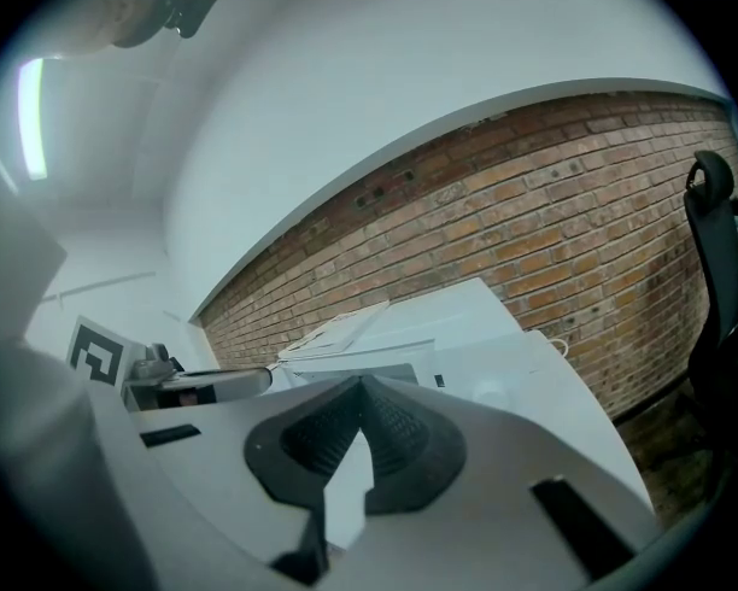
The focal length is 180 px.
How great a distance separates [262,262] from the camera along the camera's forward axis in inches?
36.41

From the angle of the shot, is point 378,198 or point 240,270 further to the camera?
point 240,270

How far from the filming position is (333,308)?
0.795 metres

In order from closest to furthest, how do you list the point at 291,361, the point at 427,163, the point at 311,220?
the point at 291,361 < the point at 427,163 < the point at 311,220

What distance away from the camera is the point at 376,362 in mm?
268

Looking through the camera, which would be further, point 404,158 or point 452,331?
point 404,158

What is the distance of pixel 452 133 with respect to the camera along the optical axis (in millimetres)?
440

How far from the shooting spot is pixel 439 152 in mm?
477

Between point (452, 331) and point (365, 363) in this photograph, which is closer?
point (452, 331)

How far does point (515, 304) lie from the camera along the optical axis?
1.646ft

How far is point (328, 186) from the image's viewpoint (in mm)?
536

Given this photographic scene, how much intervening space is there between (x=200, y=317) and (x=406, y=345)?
2467mm

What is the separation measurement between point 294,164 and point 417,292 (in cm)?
63.7

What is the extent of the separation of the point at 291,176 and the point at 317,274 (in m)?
0.409

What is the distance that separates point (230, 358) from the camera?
1498mm

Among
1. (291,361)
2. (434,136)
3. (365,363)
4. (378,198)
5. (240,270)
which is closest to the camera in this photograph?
(365,363)

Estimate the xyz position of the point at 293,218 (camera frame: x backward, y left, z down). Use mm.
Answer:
(-659, 299, -304)

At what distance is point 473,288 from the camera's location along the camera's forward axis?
13.47 inches

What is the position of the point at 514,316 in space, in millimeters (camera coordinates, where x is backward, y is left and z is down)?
(-511, -477, 72)

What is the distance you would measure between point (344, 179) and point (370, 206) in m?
0.137

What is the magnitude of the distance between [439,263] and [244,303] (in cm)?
122.7

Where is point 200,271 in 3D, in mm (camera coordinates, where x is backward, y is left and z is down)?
(-1058, 1247, -168)

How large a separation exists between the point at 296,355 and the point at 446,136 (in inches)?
29.83
